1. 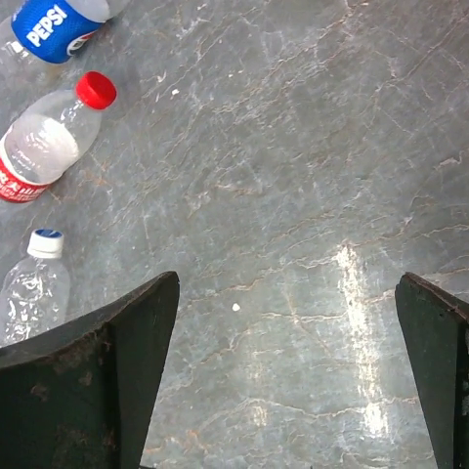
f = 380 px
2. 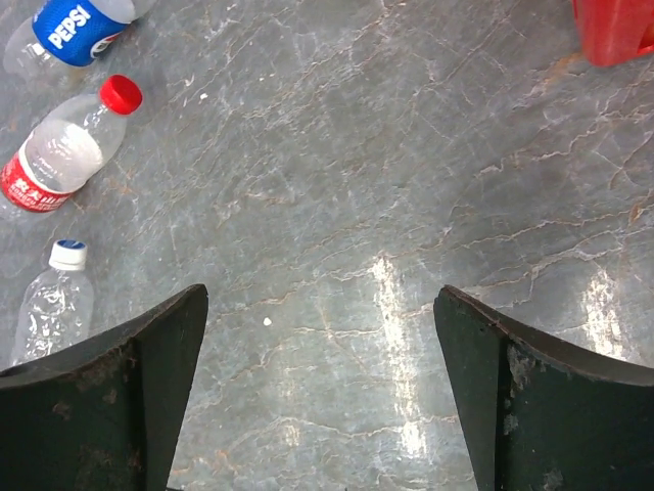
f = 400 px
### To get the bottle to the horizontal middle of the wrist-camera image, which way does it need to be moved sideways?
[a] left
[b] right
b

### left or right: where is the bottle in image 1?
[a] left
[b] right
a

